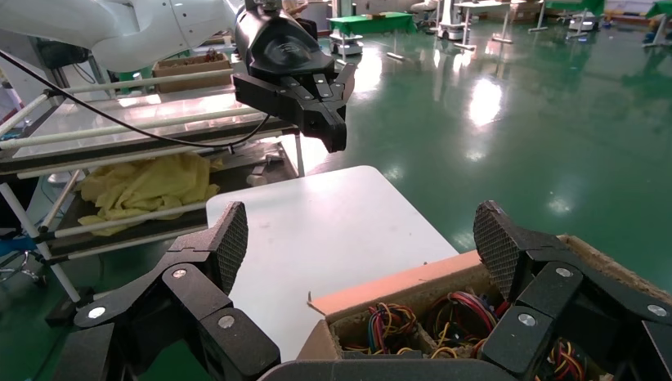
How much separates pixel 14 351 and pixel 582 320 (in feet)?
6.930

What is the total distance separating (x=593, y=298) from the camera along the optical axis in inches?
3.73

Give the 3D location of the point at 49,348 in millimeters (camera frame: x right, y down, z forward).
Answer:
(-1229, 679, 1509)

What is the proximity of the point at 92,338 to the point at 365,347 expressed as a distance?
39.5cm

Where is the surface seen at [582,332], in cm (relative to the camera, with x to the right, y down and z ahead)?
(6.6, 3.8, 9.4)

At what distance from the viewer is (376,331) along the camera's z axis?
0.385 metres

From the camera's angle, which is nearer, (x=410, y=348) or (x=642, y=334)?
(x=642, y=334)

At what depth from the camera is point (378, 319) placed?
39.1cm

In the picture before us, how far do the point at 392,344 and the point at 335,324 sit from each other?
0.068 meters

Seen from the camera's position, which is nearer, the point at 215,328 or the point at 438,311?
the point at 215,328

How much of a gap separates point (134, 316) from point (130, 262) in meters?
2.174

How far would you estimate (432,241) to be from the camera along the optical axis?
0.865m

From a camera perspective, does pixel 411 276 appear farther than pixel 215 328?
Yes

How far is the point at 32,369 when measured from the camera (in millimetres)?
1436

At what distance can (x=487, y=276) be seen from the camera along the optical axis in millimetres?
487

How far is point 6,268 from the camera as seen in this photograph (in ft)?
6.018

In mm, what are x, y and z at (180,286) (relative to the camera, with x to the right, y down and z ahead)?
(-41, 25, 93)

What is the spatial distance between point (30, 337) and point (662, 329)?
7.022 ft

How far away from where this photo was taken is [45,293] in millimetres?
1758

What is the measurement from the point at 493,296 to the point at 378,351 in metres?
0.211

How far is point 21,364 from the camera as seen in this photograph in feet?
4.771
